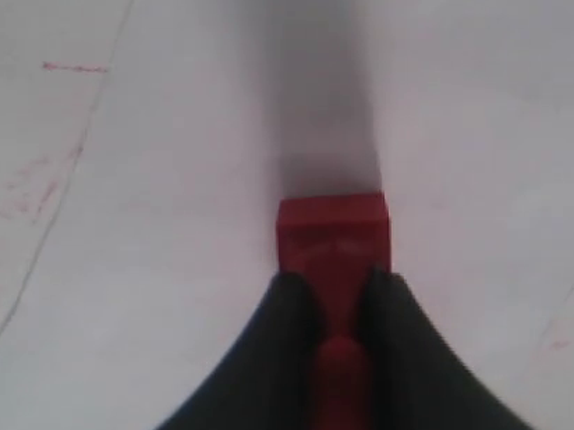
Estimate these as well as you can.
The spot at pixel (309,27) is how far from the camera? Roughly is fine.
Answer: 13 cm
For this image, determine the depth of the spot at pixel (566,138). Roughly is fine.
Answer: 13 cm
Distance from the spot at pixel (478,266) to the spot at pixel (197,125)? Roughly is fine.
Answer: 6 cm
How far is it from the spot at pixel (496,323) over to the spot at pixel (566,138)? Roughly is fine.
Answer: 4 cm
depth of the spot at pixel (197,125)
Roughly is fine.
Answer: 13 cm
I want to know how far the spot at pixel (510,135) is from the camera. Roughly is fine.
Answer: 13 cm
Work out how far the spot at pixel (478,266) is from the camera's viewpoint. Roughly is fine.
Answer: 14 cm
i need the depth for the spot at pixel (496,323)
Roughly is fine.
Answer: 14 cm
